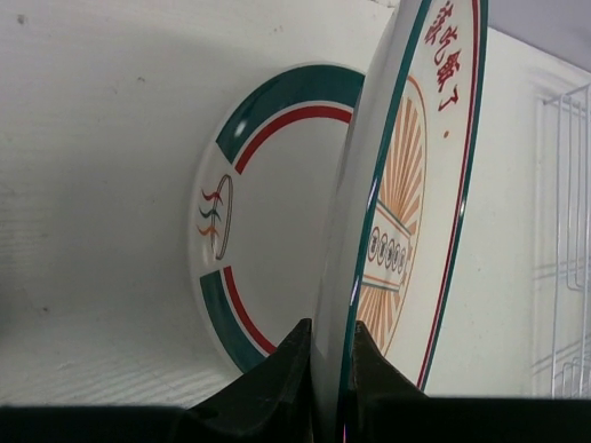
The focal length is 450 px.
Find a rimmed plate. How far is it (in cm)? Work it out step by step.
Position in the image: (265, 181)
Edge pixels: (228, 362), (292, 68)
Size in the image = sqrt((292 - 228)^2 + (362 - 68)^2) = 301 px
Real size: about 15.4 cm
Distance = focal length * real size / size in the image = 450 * 15.4 / 301 = 23.0 cm
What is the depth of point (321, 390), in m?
0.102
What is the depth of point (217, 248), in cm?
22.6
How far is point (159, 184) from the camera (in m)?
0.206
